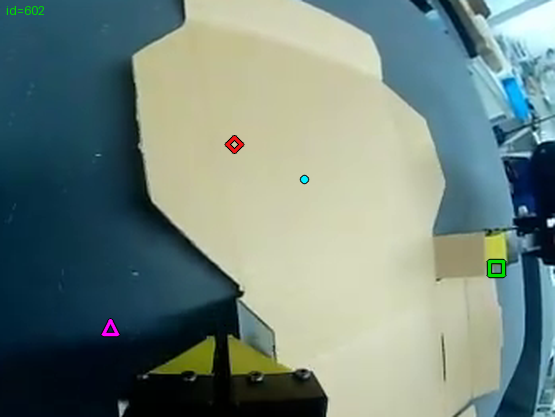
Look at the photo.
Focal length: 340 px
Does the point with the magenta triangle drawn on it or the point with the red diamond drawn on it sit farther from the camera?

the point with the red diamond drawn on it

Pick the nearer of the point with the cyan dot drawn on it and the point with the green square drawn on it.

the point with the cyan dot drawn on it

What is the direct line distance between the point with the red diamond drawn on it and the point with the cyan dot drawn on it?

1.7 in

